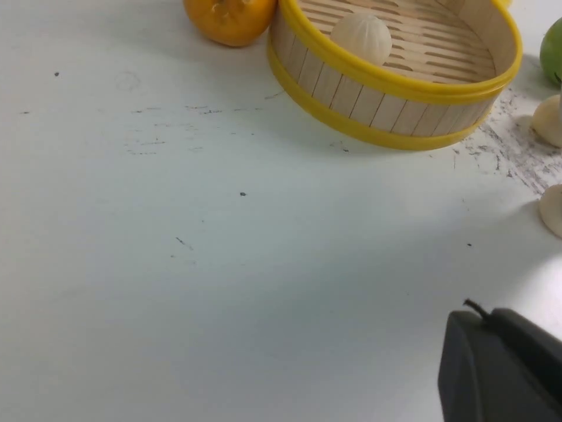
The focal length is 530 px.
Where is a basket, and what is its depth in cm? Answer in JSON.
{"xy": [412, 103], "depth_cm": 41.1}
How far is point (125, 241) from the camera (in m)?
0.344
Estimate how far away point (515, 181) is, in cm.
45.7
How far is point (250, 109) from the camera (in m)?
0.441
